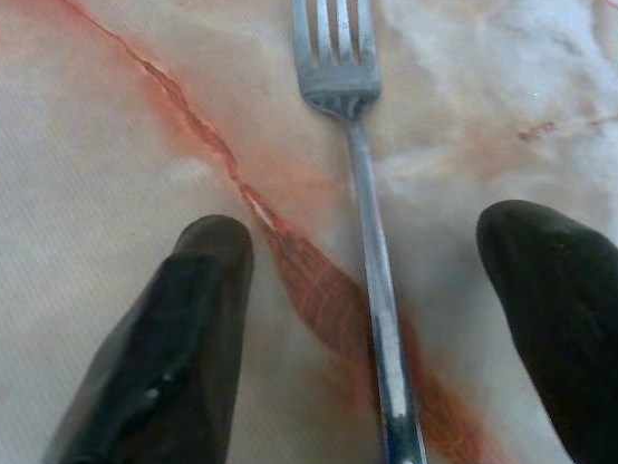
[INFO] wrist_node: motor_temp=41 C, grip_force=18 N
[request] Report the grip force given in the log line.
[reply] The grip force is 18 N.
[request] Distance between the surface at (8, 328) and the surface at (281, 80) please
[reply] 9.1 centimeters
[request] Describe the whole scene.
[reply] A metal fork lies on a pale, fabric-like surface marked with reddish streaks and stains. Two dark gripper fingers reach in from the lower part of the view, one on either side of the fork's handle.
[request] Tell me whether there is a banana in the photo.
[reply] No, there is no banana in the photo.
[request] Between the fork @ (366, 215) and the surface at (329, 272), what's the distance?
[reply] 1.7 centimeters
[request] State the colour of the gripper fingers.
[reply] The gripper fingers are black.
